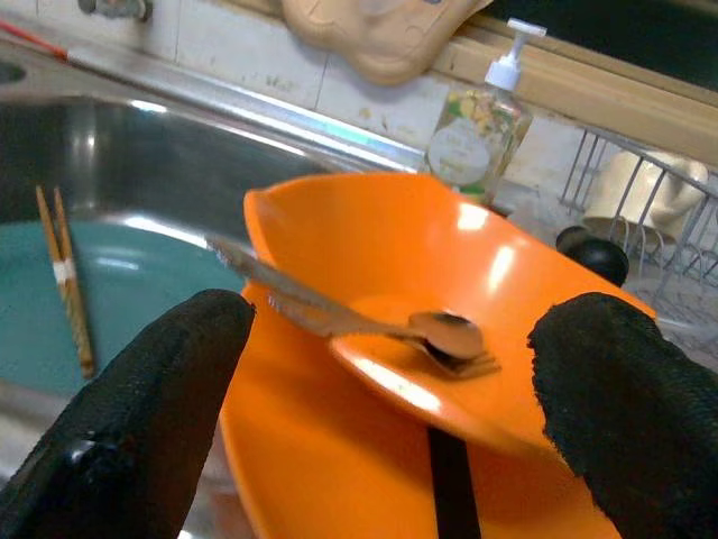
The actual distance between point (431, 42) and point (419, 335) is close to 0.390 m.
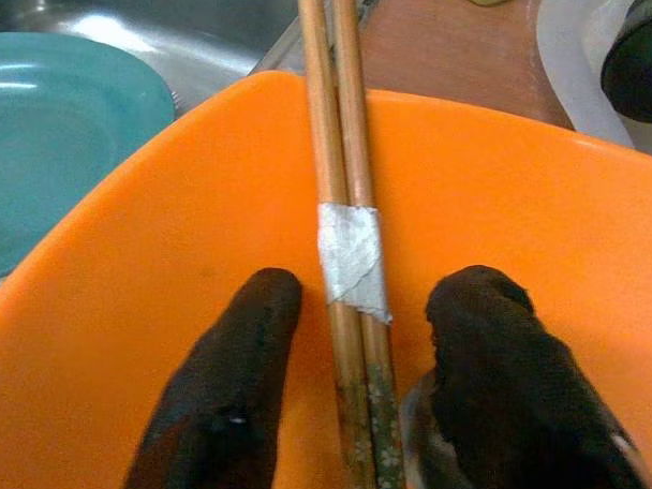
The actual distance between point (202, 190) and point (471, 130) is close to 0.071 m.
